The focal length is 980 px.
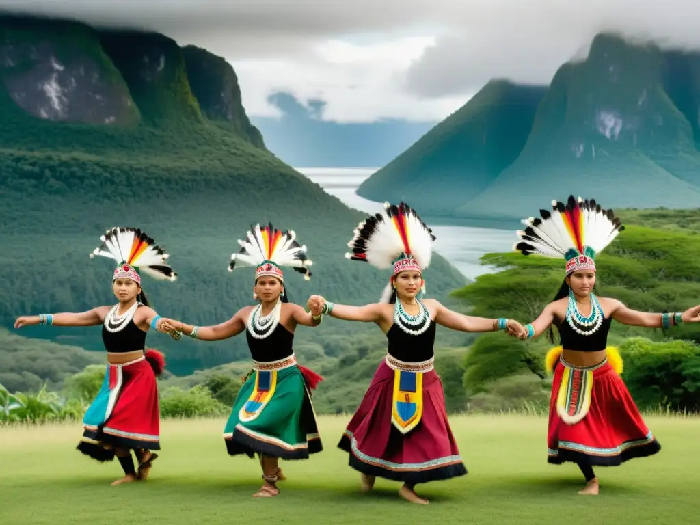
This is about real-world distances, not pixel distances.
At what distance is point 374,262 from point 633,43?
155 feet

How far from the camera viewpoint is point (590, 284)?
601cm

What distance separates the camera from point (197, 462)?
7527 millimetres

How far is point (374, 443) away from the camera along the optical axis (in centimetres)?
570

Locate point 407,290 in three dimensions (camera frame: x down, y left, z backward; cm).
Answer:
(16, -34, -584)

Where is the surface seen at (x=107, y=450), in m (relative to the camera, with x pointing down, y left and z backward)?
(1.20, 1.54, -6.23)

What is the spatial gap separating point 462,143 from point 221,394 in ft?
96.0

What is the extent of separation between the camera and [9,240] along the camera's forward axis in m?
50.6

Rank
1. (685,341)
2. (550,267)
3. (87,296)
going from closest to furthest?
(685,341), (550,267), (87,296)

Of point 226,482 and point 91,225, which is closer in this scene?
point 226,482

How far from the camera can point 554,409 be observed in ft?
19.7

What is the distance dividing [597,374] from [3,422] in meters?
7.27

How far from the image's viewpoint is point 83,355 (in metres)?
41.4

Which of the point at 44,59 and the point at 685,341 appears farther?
the point at 44,59

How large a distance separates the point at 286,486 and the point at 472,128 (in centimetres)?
4595

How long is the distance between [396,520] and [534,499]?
3.29 feet

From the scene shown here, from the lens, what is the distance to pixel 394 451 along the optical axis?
5.64 metres

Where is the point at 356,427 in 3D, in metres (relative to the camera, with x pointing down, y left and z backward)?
(1.00, -0.04, -5.92)

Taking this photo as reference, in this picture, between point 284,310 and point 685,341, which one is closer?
point 284,310

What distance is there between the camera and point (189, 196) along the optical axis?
54.7 meters

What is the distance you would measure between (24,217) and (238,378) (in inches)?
1121

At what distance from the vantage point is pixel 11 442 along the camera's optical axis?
28.8 ft

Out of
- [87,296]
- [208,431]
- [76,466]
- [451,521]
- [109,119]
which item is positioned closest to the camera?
[451,521]
